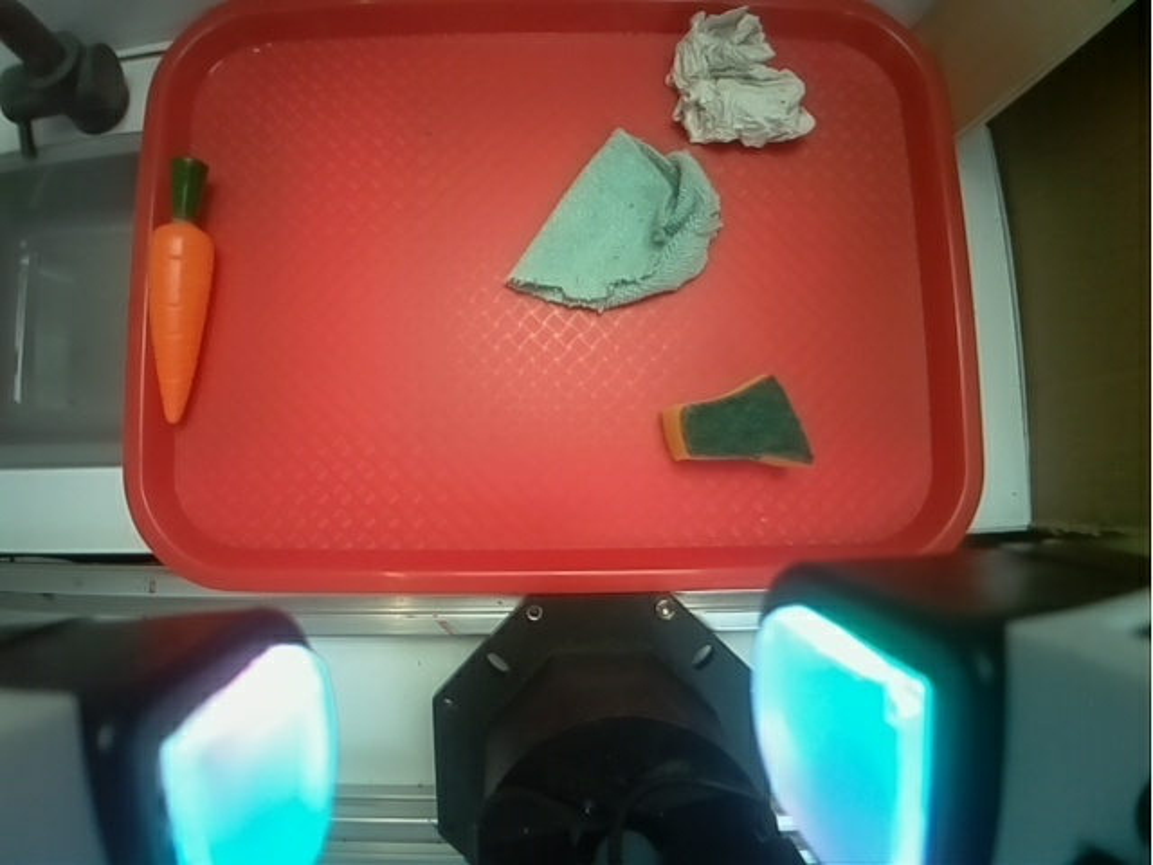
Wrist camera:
The length of the green sponge is about 6.0 cm.
The physical width of the green sponge comes out to 3.2 cm.
Measured in 3D, the distance from the green sponge near [739, 427] to the red tray near [543, 543] is 10.5 cm.
